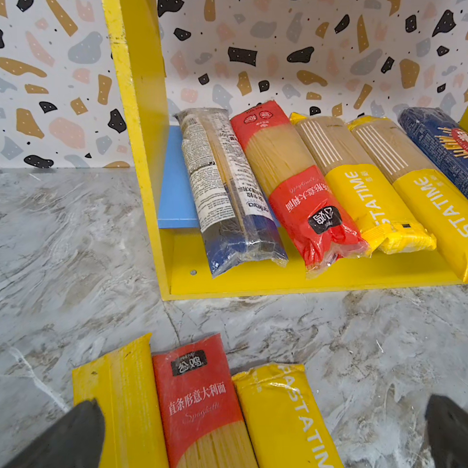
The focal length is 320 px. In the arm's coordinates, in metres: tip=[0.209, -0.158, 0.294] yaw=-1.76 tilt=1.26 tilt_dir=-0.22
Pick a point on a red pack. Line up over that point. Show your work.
Red pack: pixel (322, 230)
Spot straight below the gripper: below the picture
Error right in the picture ≈ 0.073 m
Error up in the picture ≈ 0.204 m
Picture right, in the arm's axes = (cos(yaw), sin(yaw)) = (cos(-1.76), sin(-1.76)) = (-0.188, -0.982)
Picture up, in the arm's axes = (-sin(yaw), cos(yaw)) = (0.982, -0.188)
Move = error right × picture right + error up × picture up = 0.073 × (-0.188, -0.982) + 0.204 × (0.982, -0.188) = (0.187, -0.110) m
Goal = tip + move = (0.209, -0.158) + (0.187, -0.110) = (0.396, -0.268) m
Distance to move = √(0.187² + (-0.110)²) = 0.217 m
Lined up before moving (within 0.02 m)? 0.217 ≥ 0.02, so no
